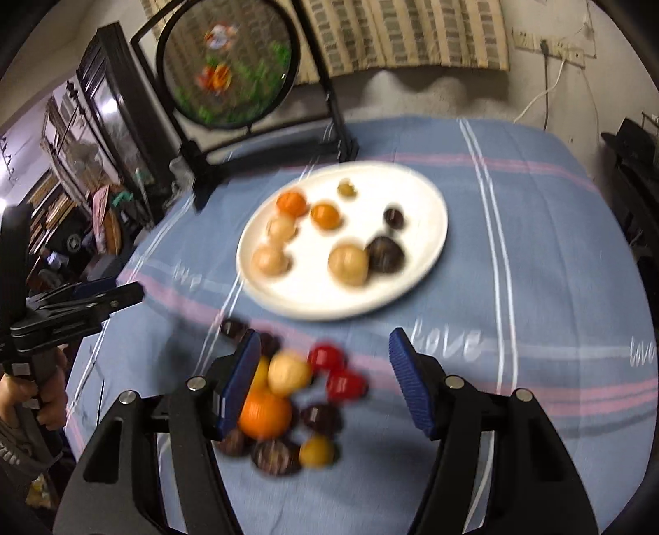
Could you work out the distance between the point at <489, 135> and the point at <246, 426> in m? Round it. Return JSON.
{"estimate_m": 0.55}
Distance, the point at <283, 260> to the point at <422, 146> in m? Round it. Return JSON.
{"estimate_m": 0.31}
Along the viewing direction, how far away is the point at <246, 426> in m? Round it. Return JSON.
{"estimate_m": 0.17}
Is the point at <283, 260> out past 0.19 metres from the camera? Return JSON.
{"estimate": true}
